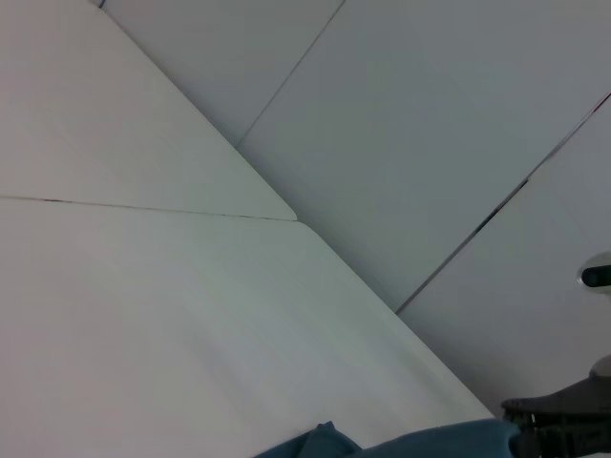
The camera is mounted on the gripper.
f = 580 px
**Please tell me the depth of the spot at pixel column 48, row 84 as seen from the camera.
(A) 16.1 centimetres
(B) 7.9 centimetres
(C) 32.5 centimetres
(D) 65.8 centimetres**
D

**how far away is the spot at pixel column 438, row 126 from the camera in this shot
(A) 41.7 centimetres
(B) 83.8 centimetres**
B

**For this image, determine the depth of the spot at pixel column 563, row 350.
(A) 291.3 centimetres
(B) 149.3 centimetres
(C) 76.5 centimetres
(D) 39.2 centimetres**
C

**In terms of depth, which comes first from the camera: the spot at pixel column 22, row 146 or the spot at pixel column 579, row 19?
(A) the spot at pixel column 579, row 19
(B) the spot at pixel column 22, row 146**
B

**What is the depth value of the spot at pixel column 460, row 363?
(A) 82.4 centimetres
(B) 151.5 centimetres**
A

